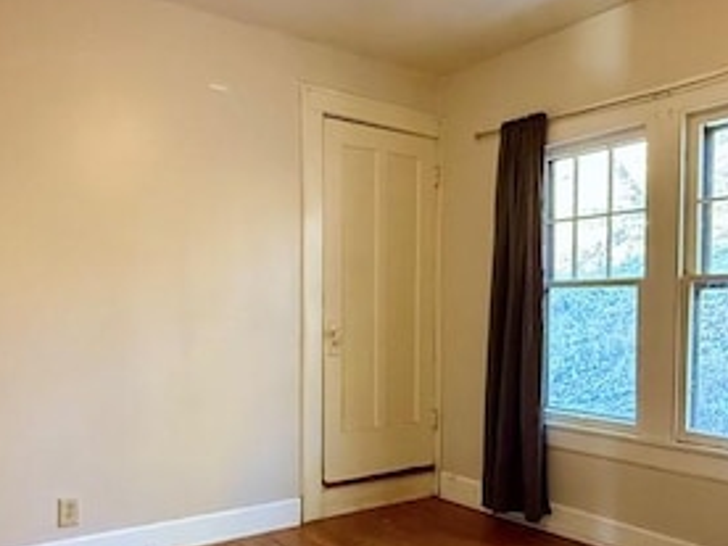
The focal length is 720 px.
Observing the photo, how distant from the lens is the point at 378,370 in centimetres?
416

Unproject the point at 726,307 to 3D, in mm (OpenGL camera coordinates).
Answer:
(1517, -156, -2922)

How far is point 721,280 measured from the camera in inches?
115

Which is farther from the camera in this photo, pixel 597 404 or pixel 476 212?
pixel 476 212

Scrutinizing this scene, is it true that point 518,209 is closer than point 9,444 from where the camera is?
No

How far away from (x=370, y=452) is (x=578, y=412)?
1237 mm

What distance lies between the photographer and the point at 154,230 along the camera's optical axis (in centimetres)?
341

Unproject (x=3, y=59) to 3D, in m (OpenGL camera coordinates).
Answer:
(-1.44, 0.84, -3.08)

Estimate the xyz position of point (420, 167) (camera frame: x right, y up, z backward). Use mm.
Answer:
(351, 601, -4366)

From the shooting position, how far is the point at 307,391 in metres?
3.83

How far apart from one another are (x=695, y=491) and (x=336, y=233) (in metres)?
2.22

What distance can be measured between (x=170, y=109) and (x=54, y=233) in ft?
2.62

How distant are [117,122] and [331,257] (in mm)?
1264

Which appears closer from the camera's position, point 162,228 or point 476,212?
point 162,228

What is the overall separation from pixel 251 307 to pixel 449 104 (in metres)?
1.76

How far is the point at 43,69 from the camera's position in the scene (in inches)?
125

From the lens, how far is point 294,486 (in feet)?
12.3

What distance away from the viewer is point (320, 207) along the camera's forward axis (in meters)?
3.93

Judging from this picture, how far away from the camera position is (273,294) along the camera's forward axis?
12.3 ft

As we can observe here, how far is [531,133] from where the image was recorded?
3.74m

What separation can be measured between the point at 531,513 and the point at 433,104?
2456 mm
